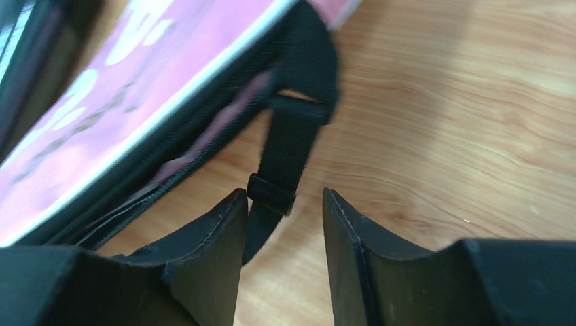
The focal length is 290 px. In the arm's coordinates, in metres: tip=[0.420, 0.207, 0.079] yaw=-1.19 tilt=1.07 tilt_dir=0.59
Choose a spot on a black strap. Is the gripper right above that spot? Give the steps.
Black strap: at (306, 73)
Spot straight below the gripper: (273, 196)
Gap right in the image ~ 0.035 m
Gap up in the image ~ 0.038 m
Image right, in the arm's axes = (cos(yaw), sin(yaw)) = (cos(-1.19), sin(-1.19)) = (0.372, -0.928)
Image up, in the arm's axes = (-sin(yaw), cos(yaw)) = (0.928, 0.372)
Move = gap right * image right + gap up * image up = 0.035 * (0.372, -0.928) + 0.038 * (0.928, 0.372) = (0.048, -0.018) m
Target = tip + move = (0.420, 0.207) + (0.048, -0.018) = (0.468, 0.189) m
Distance to move = sqrt(0.048**2 + (-0.018)**2) = 0.051 m
Lined up (within 0.02 m)? 0.051 >= 0.02, so no
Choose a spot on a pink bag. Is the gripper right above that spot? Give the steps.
Pink bag: at (183, 94)
Spot straight below the gripper: (273, 196)
Gap right in the image ~ 0.003 m
Gap up in the image ~ 0.027 m
Image right, in the arm's axes = (cos(yaw), sin(yaw)) = (cos(-1.19), sin(-1.19)) = (0.372, -0.928)
Image up, in the arm's axes = (-sin(yaw), cos(yaw)) = (0.928, 0.372)
Move = gap right * image right + gap up * image up = 0.003 * (0.372, -0.928) + 0.027 * (0.928, 0.372) = (0.026, 0.007) m
Target = tip + move = (0.420, 0.207) + (0.026, 0.007) = (0.446, 0.214) m
Distance to move = sqrt(0.026**2 + 0.007**2) = 0.027 m
Lined up (within 0.02 m)? 0.027 >= 0.02, so no
